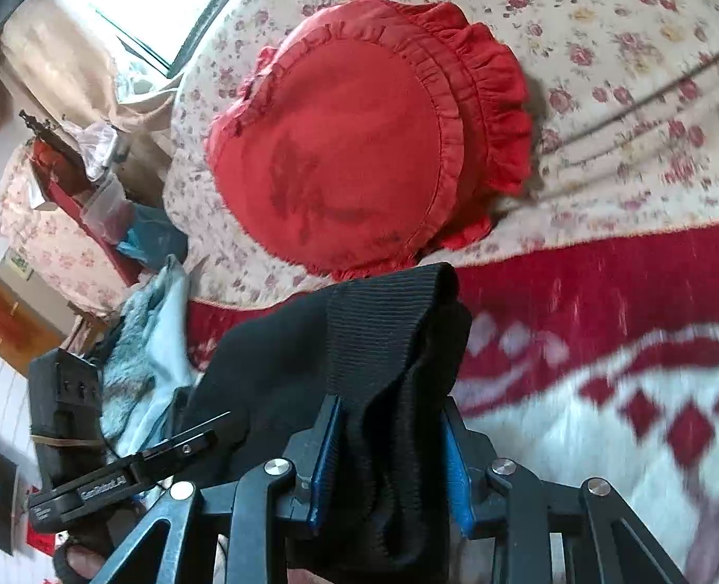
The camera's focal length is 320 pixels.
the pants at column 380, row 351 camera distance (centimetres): 11.7
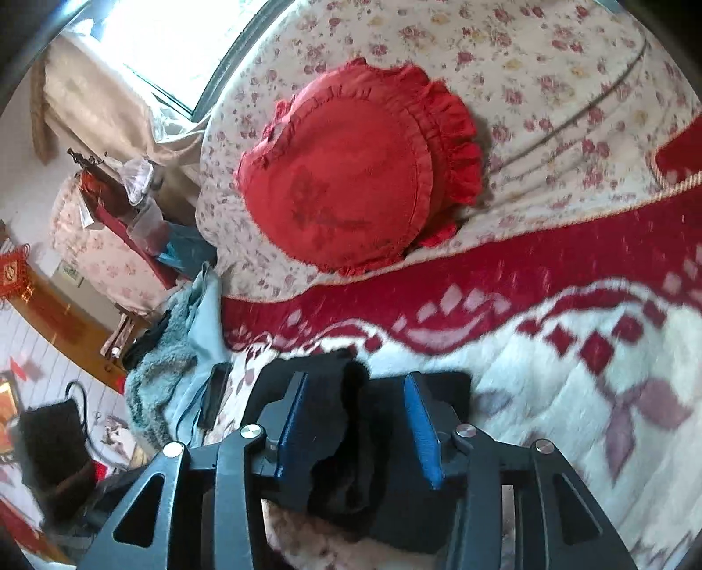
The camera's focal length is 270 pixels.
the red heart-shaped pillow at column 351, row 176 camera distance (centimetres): 31.8
